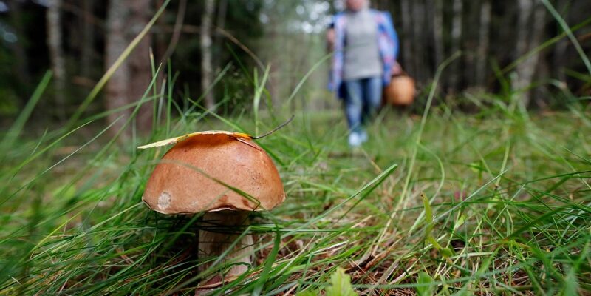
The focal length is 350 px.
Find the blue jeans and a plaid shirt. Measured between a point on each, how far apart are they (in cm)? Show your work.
Blue jeans: at (362, 101), depth ≈ 358.6 cm
Plaid shirt: at (383, 45), depth ≈ 337.4 cm
Offset across the image ≈ 53.4 cm
Depth offset = 358.6 - 337.4 = 21.2 cm
Total distance = √(offset across the image² + depth offset²) = √(53.4² + 21.2²) = 57.5 cm
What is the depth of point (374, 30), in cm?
339.3
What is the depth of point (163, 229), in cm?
96.5
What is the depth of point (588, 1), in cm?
356.2
